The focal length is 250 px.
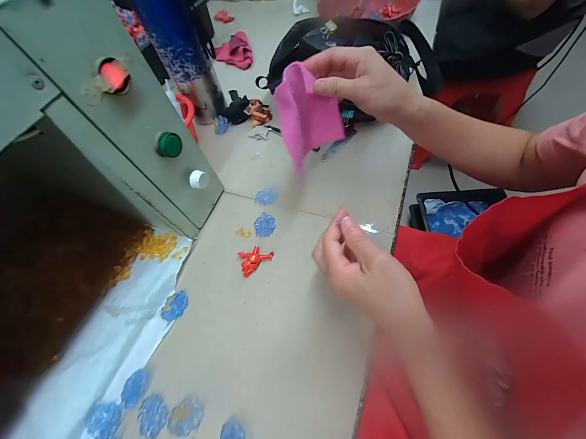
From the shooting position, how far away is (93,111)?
0.216 meters

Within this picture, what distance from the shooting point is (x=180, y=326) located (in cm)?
32.1

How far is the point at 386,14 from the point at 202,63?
0.527 metres

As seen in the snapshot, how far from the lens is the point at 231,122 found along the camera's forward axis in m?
0.509

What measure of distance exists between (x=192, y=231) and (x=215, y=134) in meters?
0.230

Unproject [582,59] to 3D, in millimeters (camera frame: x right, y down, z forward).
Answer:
(926, -513, 799)

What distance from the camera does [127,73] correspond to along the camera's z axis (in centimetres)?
22.7

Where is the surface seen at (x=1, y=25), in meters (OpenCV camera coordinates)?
(-0.184, -0.122, 0.157)

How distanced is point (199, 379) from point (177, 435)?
0.052 m

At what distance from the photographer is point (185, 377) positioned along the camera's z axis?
0.290 m

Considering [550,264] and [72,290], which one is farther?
[72,290]

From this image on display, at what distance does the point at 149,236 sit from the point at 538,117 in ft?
4.318

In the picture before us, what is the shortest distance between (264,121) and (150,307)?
375mm

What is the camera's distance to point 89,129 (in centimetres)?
21.9

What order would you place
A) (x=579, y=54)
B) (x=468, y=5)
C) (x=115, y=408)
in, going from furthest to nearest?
(x=579, y=54)
(x=468, y=5)
(x=115, y=408)

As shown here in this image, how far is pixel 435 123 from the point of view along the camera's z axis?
0.305m

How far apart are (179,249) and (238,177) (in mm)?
156

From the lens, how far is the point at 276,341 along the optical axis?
310 millimetres

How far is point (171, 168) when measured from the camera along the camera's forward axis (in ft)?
1.002

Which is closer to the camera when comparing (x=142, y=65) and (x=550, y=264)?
(x=550, y=264)

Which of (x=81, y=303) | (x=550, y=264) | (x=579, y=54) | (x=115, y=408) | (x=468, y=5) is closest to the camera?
(x=550, y=264)

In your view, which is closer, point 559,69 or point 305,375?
point 305,375

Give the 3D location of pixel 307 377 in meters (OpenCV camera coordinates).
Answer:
(0.017, 0.182, 0.288)
